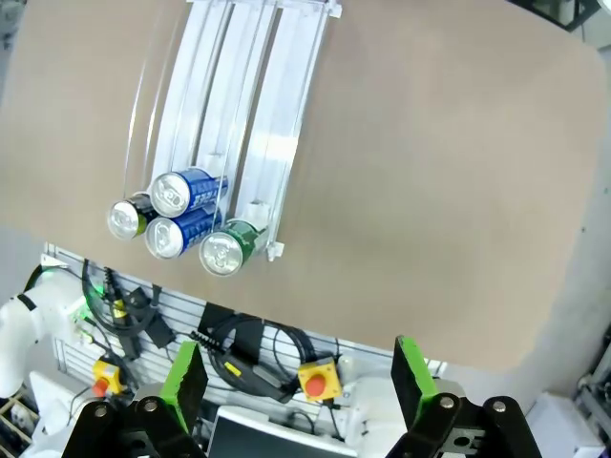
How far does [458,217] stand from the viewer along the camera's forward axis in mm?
475

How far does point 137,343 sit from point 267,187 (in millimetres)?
565

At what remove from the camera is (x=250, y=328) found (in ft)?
2.34

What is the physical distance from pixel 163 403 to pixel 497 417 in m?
0.10

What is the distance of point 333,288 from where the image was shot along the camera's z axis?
0.52 metres

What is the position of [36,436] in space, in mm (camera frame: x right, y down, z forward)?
(-838, 619, 706)

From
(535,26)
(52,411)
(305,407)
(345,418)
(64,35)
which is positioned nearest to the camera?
(535,26)

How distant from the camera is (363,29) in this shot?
16.76 inches

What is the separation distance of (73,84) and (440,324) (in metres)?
0.77

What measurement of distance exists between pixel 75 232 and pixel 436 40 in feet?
2.29

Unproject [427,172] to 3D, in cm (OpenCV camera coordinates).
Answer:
(17.0, -9.2, 46.5)

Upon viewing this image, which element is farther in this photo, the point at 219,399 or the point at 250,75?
the point at 219,399

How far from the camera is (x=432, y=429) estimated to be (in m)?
0.08

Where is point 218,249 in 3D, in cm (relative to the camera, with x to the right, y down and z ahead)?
(-9.8, 1.4, 37.8)

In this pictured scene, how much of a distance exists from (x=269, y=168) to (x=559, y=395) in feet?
6.82

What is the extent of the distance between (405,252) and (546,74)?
0.36 metres

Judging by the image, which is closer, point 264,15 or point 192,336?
point 264,15

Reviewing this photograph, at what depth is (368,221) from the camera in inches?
19.41

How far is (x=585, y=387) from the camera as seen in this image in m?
1.35

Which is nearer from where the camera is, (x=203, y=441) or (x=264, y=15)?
(x=264, y=15)

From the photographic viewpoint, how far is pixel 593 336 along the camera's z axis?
4.540 ft

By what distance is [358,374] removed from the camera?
71.0cm

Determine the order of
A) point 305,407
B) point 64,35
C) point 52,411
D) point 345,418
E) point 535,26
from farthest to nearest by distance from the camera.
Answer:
point 52,411 > point 305,407 > point 345,418 > point 64,35 > point 535,26
